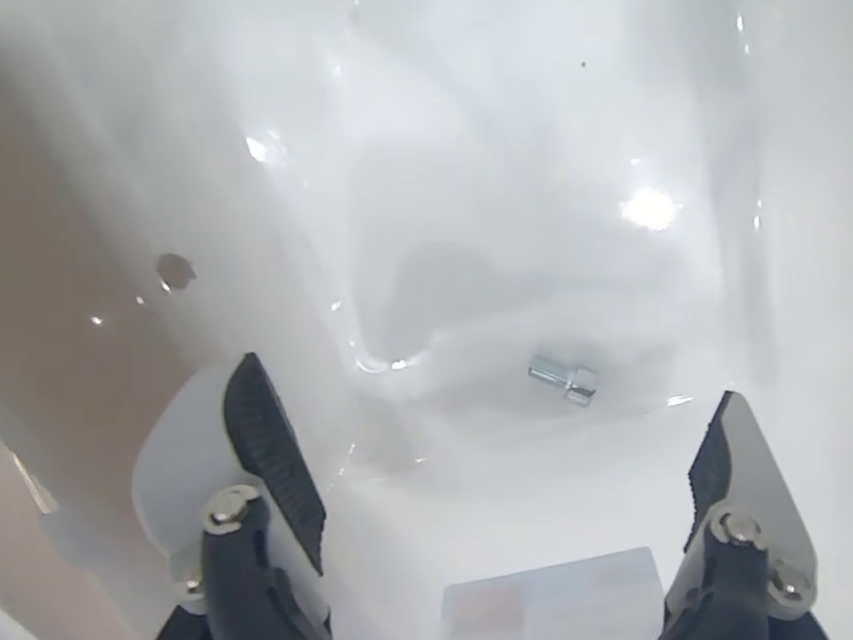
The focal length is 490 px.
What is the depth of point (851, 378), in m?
0.156
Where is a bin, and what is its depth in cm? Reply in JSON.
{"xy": [736, 147], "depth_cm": 12.5}
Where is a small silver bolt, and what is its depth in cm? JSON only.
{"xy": [564, 379], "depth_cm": 16.2}
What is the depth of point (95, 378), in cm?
17.6
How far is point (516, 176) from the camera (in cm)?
13.3
